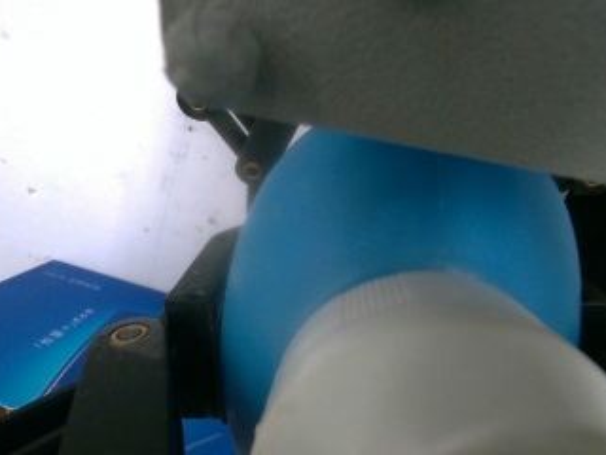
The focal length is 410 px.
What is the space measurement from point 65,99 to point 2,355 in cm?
19.8

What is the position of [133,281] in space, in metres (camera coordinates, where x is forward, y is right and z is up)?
(0.368, -0.149, -0.048)

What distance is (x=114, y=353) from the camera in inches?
2.90

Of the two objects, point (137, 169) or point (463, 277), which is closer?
point (463, 277)

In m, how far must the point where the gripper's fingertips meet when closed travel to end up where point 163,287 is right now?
0.294

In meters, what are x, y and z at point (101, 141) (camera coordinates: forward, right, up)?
(0.340, -0.163, 0.070)

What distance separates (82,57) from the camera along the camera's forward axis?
32.5 centimetres

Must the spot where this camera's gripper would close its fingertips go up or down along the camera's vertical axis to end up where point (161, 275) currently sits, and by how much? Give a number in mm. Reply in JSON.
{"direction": "down", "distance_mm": 36}

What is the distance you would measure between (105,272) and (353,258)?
0.351 meters

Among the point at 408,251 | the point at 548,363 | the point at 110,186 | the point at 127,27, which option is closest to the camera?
the point at 548,363

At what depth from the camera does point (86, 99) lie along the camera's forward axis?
0.333 metres

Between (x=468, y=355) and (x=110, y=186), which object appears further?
(x=110, y=186)

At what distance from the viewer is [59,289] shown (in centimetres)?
32.8

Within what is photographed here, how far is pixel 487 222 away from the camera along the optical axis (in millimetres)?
73

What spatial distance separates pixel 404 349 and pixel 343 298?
0.056 ft

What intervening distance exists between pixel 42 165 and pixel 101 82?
88 millimetres

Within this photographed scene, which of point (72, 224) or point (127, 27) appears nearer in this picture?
point (127, 27)

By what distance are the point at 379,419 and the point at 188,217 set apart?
32.4cm

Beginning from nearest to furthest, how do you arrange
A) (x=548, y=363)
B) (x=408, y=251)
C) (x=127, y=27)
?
(x=548, y=363), (x=408, y=251), (x=127, y=27)

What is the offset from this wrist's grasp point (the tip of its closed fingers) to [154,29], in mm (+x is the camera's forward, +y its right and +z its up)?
(204, -129, 157)

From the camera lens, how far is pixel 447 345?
0.166 ft

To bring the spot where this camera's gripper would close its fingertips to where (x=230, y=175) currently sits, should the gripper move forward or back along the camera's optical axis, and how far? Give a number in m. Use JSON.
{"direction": "forward", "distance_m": 0.226}

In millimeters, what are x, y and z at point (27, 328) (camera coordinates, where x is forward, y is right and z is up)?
(275, -180, -66)

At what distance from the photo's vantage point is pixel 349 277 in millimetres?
70

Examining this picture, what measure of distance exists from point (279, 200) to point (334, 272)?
1.8 centimetres

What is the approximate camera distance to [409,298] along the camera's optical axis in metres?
0.061

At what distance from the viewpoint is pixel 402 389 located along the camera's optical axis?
1.82 inches
